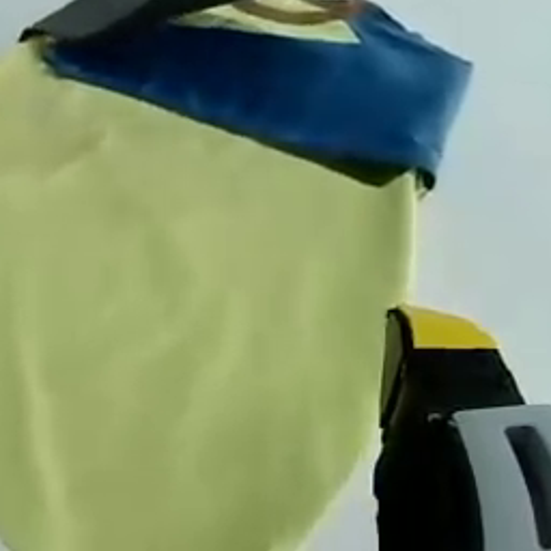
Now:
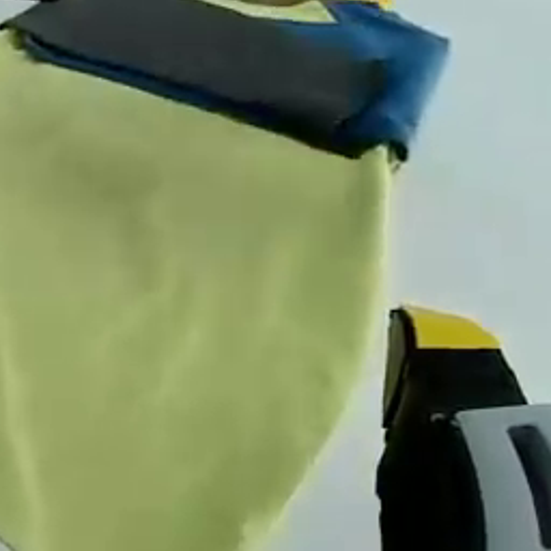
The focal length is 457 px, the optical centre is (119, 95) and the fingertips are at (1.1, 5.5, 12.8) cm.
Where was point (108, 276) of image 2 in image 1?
[134, 296]
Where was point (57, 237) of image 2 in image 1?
[81, 257]
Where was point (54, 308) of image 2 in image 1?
[79, 327]
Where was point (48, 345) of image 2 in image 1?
[72, 365]
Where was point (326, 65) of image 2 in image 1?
[352, 88]
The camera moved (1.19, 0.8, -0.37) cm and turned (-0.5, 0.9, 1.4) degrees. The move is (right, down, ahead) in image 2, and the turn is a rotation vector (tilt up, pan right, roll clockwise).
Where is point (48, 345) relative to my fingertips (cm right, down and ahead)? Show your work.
Match in image 1: (72, 365)
Lens distortion: too large to triangulate
Depth by eye ≈ 16.7 cm
Right of the camera ≈ -3.0 cm
Down from the camera ≈ 10.3 cm
Offset = (right, down, depth) − fingertips = (-3.0, 10.3, 16.7) − (1.1, 5.5, 12.8) = (-4.1, 4.8, 3.9) cm
Would the fingertips close on that exact spot? no
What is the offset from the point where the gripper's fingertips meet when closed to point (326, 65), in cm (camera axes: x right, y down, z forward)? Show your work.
Match in image 1: (352, 88)
Lens distortion: too large to triangulate
Depth by eye ≈ 28.0 cm
Right of the camera ≈ 13.6 cm
Down from the camera ≈ -2.0 cm
Offset = (right, down, depth) − fingertips = (13.6, -2.0, 28.0) − (1.1, 5.5, 12.8) = (12.5, -7.5, 15.2) cm
Would the fingertips close on that exact spot? no
